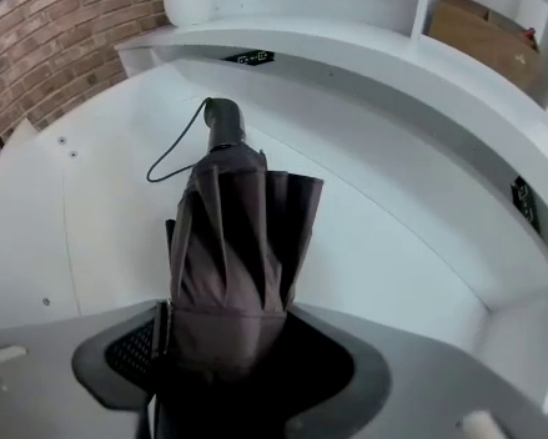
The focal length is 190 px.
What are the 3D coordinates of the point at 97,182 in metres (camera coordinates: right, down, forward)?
(-0.228, -0.048, 0.178)

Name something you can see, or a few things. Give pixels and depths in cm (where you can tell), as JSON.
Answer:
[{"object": "umbrella", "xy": [235, 253], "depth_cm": 8.0}, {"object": "drawer floor", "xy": [45, 232]}]

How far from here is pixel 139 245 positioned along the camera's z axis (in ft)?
0.481

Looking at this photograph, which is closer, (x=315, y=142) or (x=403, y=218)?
(x=403, y=218)

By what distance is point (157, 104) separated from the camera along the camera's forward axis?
0.840 feet

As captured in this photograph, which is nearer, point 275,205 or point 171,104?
point 275,205

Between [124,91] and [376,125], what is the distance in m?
0.352

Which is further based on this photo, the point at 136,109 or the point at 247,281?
the point at 136,109

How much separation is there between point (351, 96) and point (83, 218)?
311mm

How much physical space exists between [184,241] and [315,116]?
177 mm

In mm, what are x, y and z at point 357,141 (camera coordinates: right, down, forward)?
(81, -72, 171)

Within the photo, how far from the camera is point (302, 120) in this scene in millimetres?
196

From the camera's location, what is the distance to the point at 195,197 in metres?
0.078

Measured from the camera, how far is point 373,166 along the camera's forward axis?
6.93 inches

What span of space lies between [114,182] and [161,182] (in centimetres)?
7.2

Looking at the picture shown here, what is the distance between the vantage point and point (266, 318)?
0.080 metres

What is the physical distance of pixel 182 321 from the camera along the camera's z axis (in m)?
0.074

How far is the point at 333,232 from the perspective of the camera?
0.178 metres
